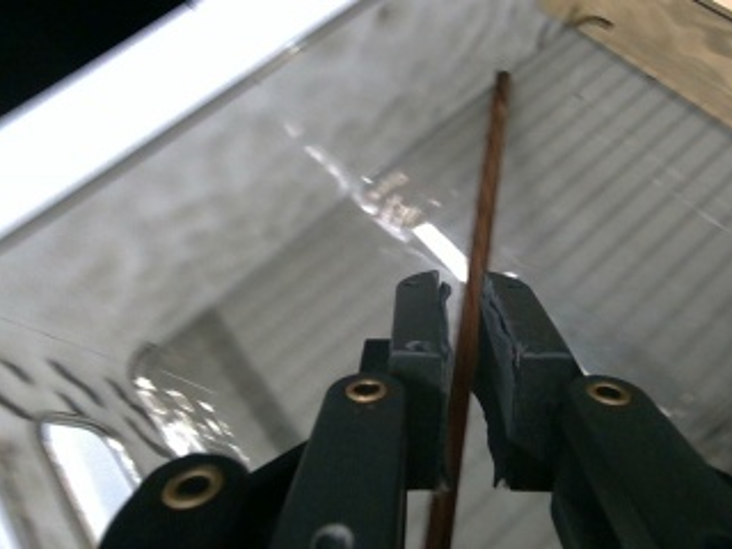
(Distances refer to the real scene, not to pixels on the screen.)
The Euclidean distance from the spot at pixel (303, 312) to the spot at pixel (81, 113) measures 0.166 meters.
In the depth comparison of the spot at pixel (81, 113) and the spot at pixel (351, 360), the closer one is the spot at pixel (351, 360).
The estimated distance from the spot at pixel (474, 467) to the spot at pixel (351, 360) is 0.056 meters.
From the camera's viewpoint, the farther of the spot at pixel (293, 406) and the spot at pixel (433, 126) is the spot at pixel (433, 126).
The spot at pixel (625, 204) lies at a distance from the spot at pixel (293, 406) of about 0.145 meters.
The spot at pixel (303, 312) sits 0.193 meters from the camera.
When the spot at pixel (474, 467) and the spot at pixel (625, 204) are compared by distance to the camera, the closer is the spot at pixel (474, 467).
